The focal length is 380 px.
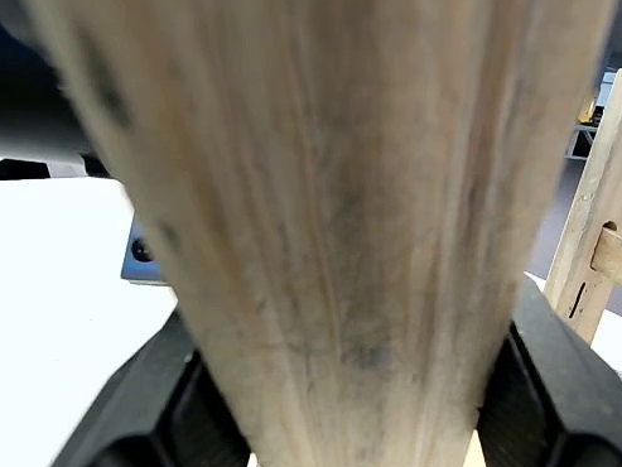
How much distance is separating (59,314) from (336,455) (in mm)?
334

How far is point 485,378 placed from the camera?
2.45 inches

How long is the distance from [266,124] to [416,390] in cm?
4.7

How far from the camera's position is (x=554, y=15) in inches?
1.42

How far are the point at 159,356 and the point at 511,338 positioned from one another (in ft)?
0.188

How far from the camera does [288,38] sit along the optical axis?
3.8 centimetres

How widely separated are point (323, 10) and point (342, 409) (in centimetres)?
5.7

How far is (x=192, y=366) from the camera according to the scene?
6.3 centimetres

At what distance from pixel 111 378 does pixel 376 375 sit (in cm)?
4.2

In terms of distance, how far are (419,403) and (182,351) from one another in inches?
1.57

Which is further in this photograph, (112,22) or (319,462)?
(319,462)

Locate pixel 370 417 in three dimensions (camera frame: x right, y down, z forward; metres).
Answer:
(0.010, 0.031, 0.063)

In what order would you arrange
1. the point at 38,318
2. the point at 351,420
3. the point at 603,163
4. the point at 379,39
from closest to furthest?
the point at 379,39 → the point at 351,420 → the point at 603,163 → the point at 38,318

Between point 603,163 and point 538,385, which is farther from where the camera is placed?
point 603,163

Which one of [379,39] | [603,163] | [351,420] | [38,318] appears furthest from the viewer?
[38,318]

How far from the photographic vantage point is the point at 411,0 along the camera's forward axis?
36 mm

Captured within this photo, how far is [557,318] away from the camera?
6.1 centimetres

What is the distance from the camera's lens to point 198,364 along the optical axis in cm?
6.3

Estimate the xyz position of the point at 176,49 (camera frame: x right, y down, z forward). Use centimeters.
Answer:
(-1.3, -1.8, 3.9)

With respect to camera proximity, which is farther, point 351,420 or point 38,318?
point 38,318

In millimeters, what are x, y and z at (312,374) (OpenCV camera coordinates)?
(0, 22, 60)

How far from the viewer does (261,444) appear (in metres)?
0.069

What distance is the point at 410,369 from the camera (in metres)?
0.058
